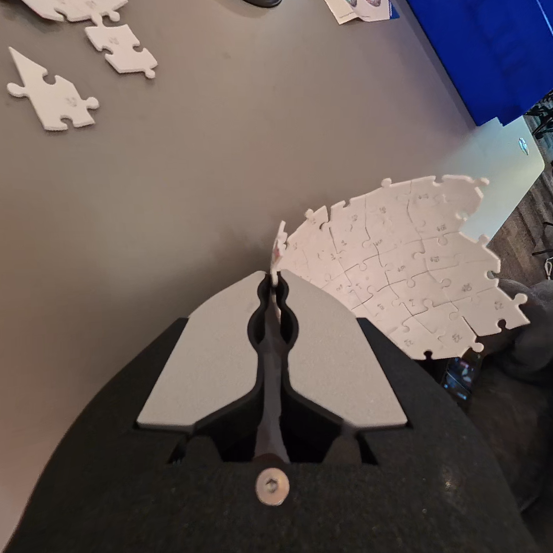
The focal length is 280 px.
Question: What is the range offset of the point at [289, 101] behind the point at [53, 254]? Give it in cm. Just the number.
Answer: 11.1

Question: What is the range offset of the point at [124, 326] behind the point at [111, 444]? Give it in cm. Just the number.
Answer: 8.1

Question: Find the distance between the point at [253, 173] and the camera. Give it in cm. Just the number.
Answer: 20.4

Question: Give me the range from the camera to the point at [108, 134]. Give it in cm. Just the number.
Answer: 16.0

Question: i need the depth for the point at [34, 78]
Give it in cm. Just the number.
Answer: 14.7

